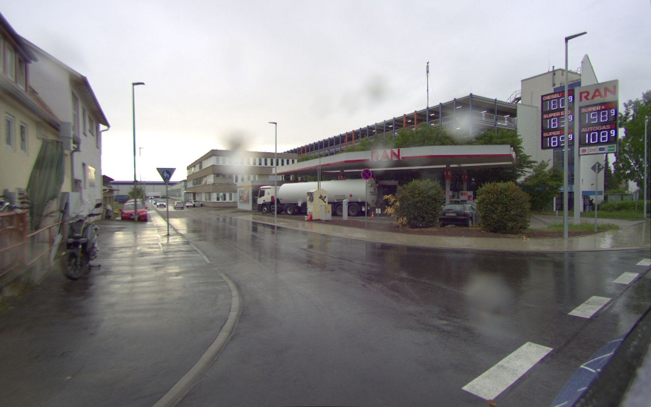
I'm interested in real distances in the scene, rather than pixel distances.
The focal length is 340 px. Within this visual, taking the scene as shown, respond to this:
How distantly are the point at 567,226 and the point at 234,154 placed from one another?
196 ft

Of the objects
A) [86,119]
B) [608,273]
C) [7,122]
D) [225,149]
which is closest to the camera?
[608,273]

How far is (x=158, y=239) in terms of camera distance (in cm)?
1288

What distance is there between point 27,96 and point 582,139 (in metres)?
24.2

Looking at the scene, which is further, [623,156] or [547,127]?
[623,156]

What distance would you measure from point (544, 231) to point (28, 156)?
765 inches

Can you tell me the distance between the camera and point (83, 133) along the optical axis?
18.3m

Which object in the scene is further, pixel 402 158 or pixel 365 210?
pixel 365 210

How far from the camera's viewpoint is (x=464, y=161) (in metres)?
30.8

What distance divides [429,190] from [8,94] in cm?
1557

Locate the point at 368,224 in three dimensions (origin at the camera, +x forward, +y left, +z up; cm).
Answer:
(1995, -278, -143)

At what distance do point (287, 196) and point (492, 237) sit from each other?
2364 cm

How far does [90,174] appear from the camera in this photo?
20.2 m

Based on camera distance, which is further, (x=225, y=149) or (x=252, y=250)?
(x=225, y=149)

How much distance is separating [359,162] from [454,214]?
531 inches

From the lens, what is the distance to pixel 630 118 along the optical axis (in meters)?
54.3

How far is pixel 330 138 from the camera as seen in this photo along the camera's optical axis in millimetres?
79056

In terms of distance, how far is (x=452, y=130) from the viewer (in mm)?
42962

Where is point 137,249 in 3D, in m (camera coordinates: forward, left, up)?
(10.08, 5.51, -1.44)

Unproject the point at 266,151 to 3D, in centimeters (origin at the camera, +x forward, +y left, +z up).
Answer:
(7052, 1145, 979)

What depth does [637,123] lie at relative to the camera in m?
52.7

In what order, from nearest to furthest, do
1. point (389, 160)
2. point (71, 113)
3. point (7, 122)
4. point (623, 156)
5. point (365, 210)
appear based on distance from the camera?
point (7, 122)
point (71, 113)
point (389, 160)
point (365, 210)
point (623, 156)

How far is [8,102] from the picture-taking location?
26.7 feet
